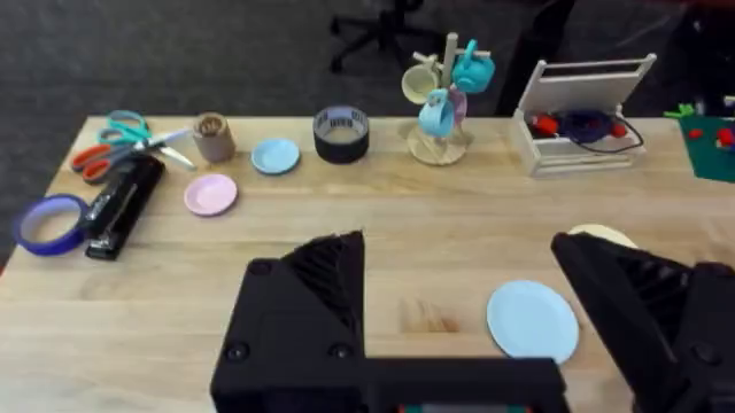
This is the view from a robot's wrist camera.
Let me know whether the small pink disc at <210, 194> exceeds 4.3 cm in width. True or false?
True.
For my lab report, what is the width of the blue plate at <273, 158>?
My estimate is 7.9 cm.
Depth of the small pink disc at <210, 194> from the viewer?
The camera is 66.3 cm from the small pink disc at <210, 194>.
